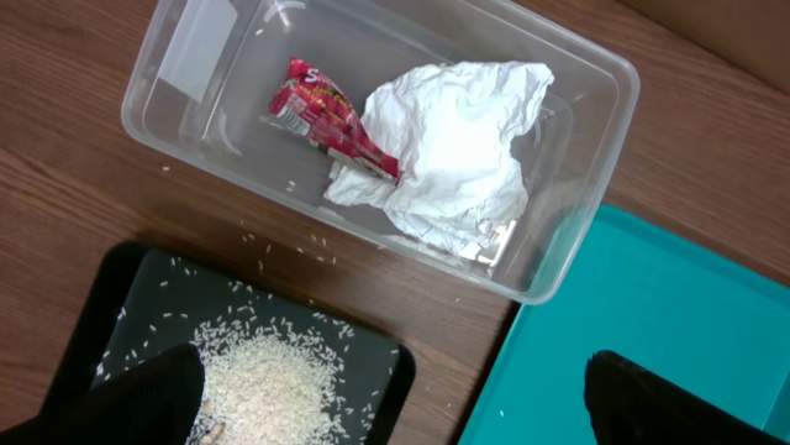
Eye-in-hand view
Query: What's the vertical misalignment between the gripper heading and the red wrapper @ <311, 109>, seen in the wrist cam?
Result: 0.8 centimeters up
Query: Check whether the black tray @ <138, 266> sits less than 21 centimeters away from the jaw tips. (Y/N)
Result: N
Query: How far must I push the gripper forward so the fingertips line up with the red wrapper @ <311, 109>?
Result: 28.1 centimeters
Query: Operator check: the red wrapper @ <311, 109> left or right of TCP?
Result: Left
